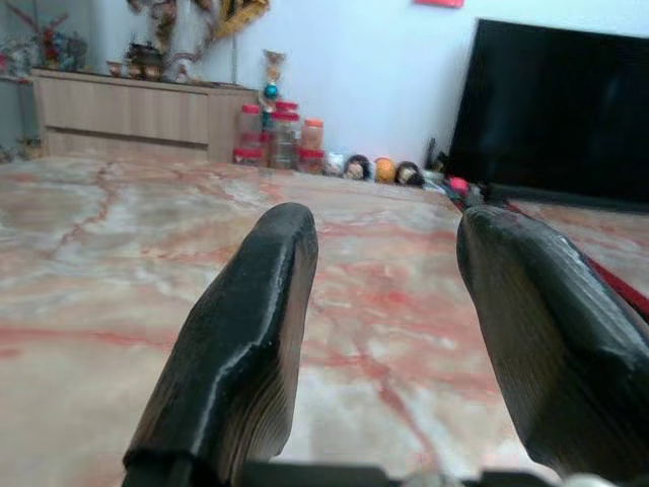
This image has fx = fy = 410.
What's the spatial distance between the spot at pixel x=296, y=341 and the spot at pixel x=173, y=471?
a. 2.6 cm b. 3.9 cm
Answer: a.
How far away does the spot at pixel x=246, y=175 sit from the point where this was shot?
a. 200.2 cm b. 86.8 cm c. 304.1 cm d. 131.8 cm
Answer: b.
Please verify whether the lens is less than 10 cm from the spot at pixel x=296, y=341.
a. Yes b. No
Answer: a.
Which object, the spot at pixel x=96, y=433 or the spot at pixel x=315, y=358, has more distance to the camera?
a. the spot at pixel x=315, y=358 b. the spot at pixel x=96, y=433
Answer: a.
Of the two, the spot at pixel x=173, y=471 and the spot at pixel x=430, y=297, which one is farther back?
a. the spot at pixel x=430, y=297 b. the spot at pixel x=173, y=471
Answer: a.
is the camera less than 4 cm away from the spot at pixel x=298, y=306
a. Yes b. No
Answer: b.
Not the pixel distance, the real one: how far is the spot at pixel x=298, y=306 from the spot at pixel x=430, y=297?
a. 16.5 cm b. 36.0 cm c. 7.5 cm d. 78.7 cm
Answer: b.
